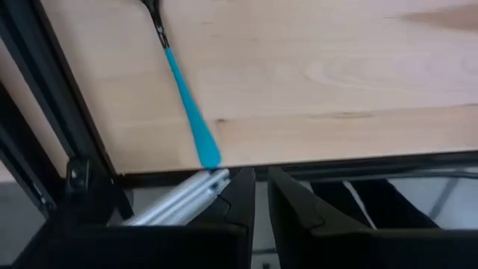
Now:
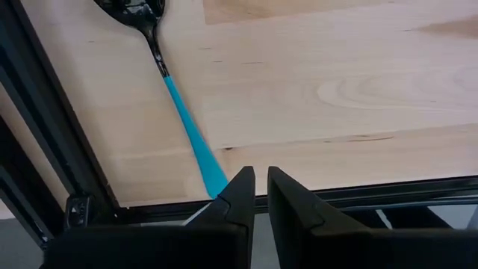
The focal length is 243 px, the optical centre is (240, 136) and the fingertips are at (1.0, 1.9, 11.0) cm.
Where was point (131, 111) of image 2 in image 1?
[131, 81]
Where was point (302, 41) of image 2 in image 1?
[295, 21]
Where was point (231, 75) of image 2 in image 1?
[227, 50]
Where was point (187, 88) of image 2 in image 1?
[185, 60]
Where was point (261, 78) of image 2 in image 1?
[255, 55]
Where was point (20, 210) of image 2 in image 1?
[18, 170]
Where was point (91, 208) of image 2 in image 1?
[90, 172]
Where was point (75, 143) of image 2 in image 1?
[75, 109]
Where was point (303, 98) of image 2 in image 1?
[293, 75]
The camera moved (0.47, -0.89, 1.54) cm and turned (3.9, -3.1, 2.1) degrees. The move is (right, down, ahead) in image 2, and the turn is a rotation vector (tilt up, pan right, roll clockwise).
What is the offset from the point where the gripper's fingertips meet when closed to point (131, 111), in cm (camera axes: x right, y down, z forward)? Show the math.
In image 1: (131, 81)
Lens distortion: small
Without the rotation = (131, 81) rotated by (-3.9, 3.1, -2.1) degrees = (146, 103)
Shift in x = 146 − 131 = 15 px
Pixels from centre = 146 − 240 = -94 px
Depth = (focal length × move right − pixels from centre × move ahead) / shift = (243 × 0.47 − (-94) × 1.54) / 15 = (114.21 − (-144.76)) / 15 = 258.97 / 15 = 17.3 cm
Right of the camera = (x − centre x) × depth / focal length = (131 − 240) × 17.3 / 243 = -7.8 cm
Down from the camera = (y − centre y) × depth / focal length = (111 − 136) × 17.3 / 243 = -1.8 cm
Offset = (right, down, depth) − fingertips = (-7.8, -1.8, 17.3) − (1.0, 1.9, 11.0) = (-8.8, -3.7, 6.3) cm
If I closed now, would that point be between the fingertips? no
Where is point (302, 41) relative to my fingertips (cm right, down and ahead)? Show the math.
In image 1: (295, 21)
Lens distortion: small
Without the rotation = (295, 21) rotated by (-3.9, 3.1, -2.1) degrees = (303, 37)
Shift in y = 37 − 41 = -4 px, too small to triangulate
Estimated depth ≈ 15.5 cm
Right of the camera = (x − centre x) × depth / focal length = (302 − 240) × 15.5 / 243 = 4.0 cm
Down from the camera = (y − centre y) × depth / focal length = (41 − 136) × 15.5 / 243 = -6.1 cm
Offset = (right, down, depth) − fingertips = (4.0, -6.1, 15.5) − (1.0, 1.9, 11.0) = (3.0, -8.0, 4.5) cm
If I closed now, would that point be between the fingertips? no
